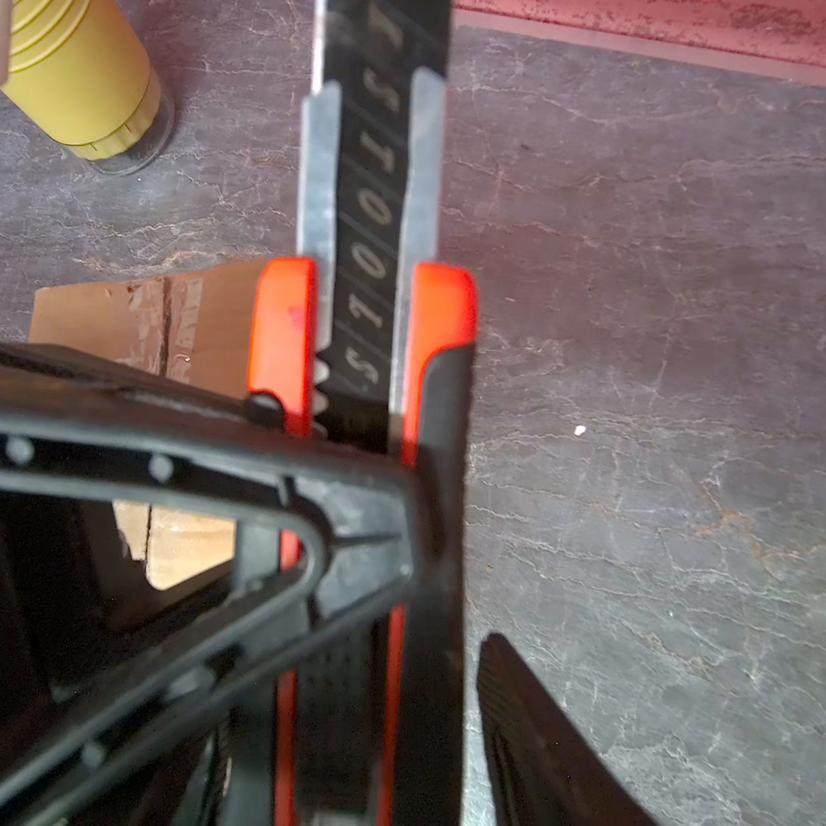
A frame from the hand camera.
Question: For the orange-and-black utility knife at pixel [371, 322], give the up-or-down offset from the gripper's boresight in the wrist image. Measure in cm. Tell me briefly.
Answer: 6.8 cm up relative to the gripper axis.

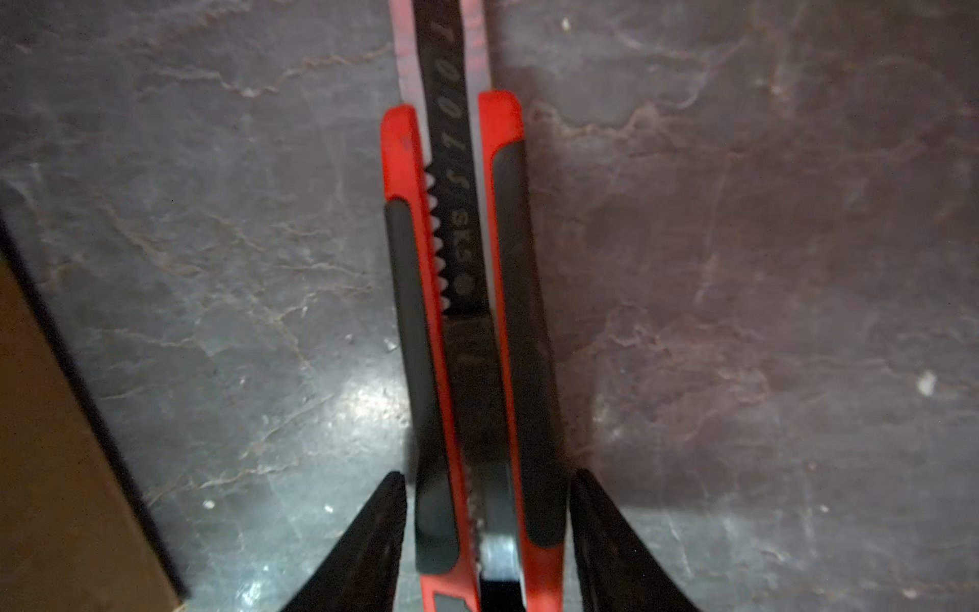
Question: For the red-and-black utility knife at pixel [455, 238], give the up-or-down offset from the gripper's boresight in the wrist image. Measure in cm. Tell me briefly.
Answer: 6.4 cm up relative to the gripper axis.

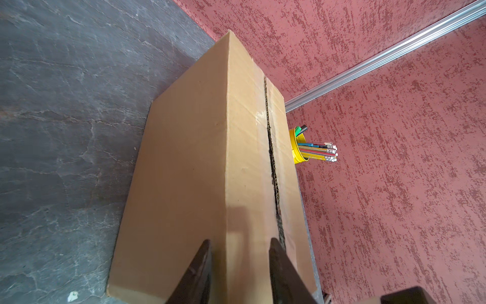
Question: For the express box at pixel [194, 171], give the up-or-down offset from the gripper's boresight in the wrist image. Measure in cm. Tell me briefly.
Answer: 1.6 cm up relative to the gripper axis.

